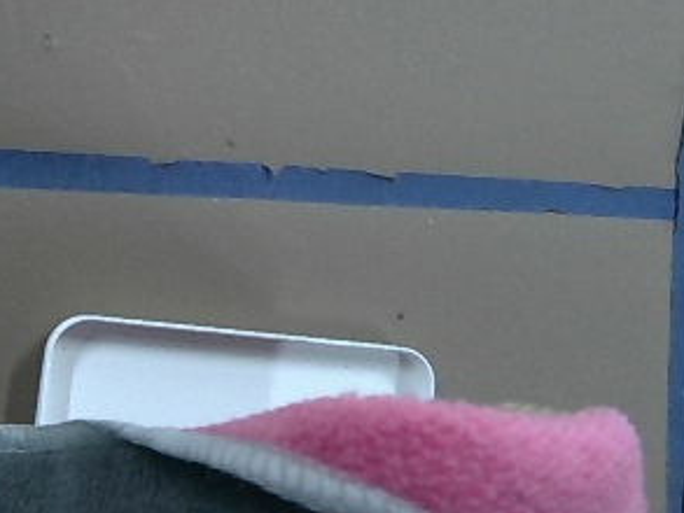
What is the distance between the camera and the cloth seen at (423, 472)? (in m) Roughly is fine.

about 0.16 m

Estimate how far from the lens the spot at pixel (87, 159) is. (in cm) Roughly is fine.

about 27 cm

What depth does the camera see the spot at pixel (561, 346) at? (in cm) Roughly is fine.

about 33 cm

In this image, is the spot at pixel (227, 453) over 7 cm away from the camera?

yes

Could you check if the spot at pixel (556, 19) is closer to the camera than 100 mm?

no

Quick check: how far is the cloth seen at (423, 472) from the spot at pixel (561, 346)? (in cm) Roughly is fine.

about 18 cm

